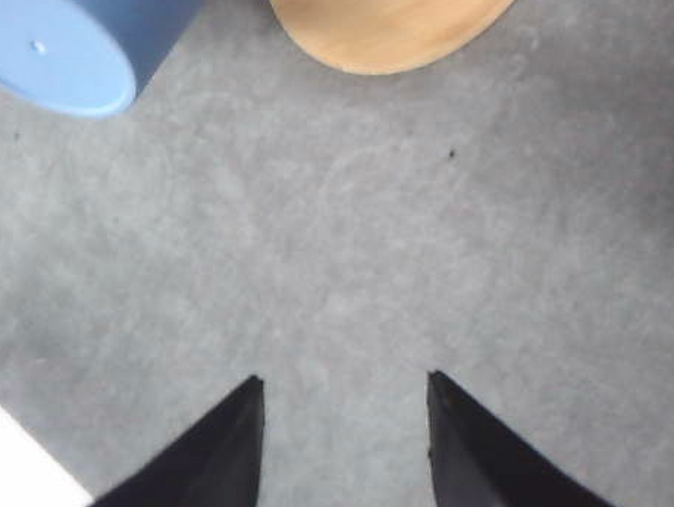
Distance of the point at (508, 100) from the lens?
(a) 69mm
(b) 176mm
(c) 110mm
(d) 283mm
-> (d) 283mm
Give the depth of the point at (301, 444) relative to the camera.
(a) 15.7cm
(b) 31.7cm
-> (b) 31.7cm
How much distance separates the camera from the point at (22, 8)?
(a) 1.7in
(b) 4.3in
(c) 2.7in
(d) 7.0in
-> (d) 7.0in
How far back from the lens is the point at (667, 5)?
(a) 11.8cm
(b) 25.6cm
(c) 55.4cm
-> (b) 25.6cm
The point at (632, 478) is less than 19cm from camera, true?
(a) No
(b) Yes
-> (a) No
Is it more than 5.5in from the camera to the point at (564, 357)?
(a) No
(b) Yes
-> (b) Yes
